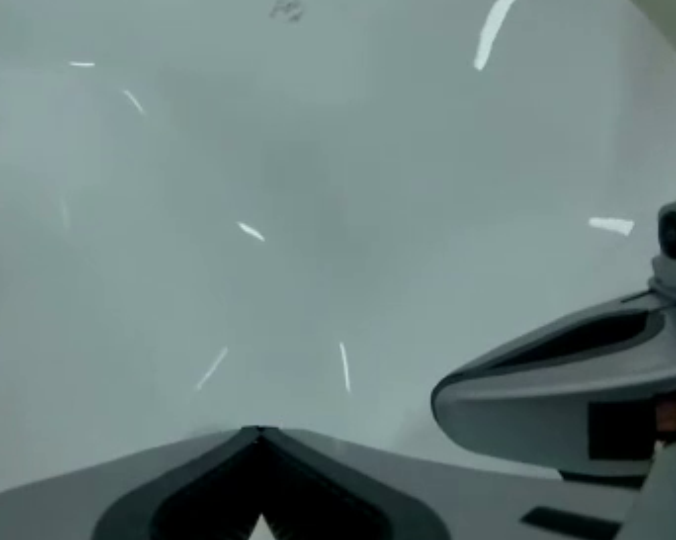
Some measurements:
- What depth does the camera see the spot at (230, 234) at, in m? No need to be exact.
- I'd say 0.29 m.
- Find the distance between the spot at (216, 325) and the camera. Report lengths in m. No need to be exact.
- Estimated at 0.24 m.
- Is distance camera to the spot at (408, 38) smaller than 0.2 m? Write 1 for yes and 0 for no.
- 0
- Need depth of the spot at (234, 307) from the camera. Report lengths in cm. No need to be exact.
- I'd estimate 26 cm.
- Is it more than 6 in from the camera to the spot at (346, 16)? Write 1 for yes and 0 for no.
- 1
